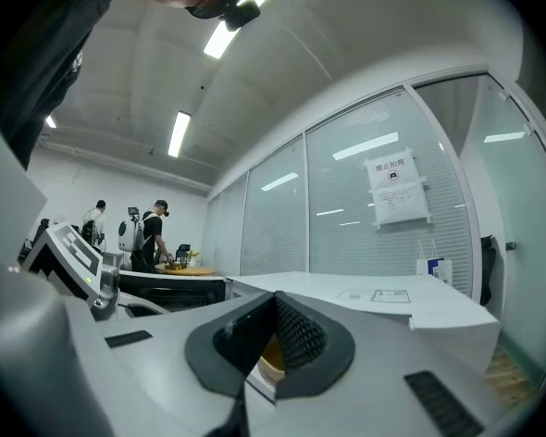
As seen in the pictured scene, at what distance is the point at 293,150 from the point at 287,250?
3.447 ft

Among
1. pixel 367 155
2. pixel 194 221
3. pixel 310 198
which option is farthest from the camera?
pixel 194 221

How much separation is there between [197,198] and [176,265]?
7.264 feet

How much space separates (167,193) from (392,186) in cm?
404.2

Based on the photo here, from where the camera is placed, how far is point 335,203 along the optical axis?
3.159 ft

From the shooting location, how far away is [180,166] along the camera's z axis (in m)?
3.136

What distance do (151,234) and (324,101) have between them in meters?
2.375

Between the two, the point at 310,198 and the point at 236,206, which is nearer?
the point at 310,198

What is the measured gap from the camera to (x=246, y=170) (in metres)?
2.126

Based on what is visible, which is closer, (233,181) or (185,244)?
(233,181)

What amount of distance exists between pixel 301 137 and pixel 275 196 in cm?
70.8

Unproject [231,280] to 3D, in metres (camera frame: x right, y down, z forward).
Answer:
(-0.094, 0.142, 0.297)

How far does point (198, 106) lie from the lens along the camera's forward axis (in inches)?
79.96

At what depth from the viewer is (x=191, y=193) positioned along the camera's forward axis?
3.367m

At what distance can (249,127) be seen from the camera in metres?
2.565

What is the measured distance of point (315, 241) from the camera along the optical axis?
1021mm

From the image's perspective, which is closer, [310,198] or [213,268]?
[310,198]

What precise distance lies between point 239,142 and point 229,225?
72.61 inches

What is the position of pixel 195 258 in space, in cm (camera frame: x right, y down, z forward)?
(-131.8, 67.7, 216.5)

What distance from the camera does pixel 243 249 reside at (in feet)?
5.740

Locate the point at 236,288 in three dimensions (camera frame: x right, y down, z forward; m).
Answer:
(-0.080, 0.152, 0.281)

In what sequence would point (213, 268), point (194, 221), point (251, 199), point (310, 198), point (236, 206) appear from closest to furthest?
point (310, 198) → point (251, 199) → point (236, 206) → point (213, 268) → point (194, 221)

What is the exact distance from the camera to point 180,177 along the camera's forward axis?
291.5 cm
